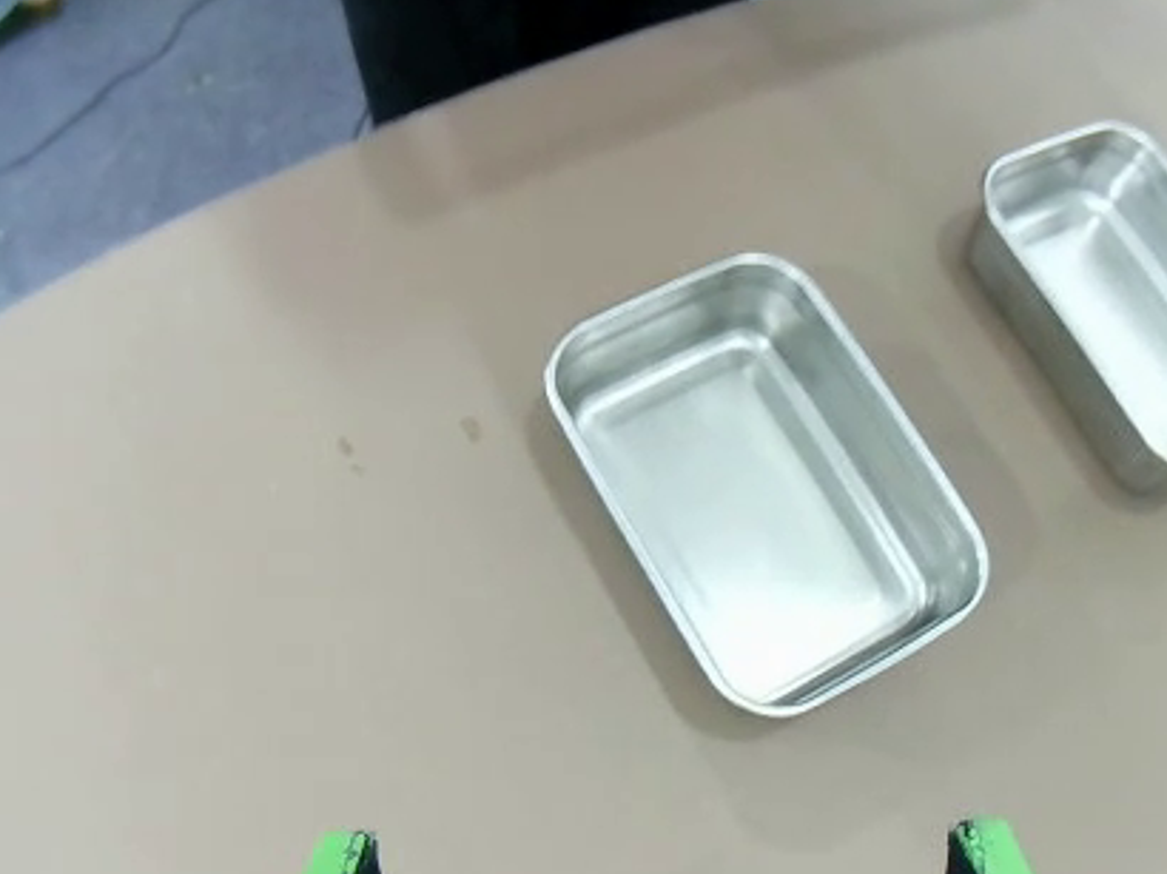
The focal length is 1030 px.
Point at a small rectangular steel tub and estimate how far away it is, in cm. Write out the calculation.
Position in the image: (781, 502)
Opposite edges: (654, 292), (882, 666)
Apparent size = √((882 - 654)² + (666 - 292)²) = 438 px
Actual size ≈ 19.0 cm
Distance from the camera = focal length × actual size / apparent size = 1030 × 19.0 / 438 = 44.7 cm
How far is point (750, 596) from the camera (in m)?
0.448
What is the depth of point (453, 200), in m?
0.496
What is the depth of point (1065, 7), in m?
0.568
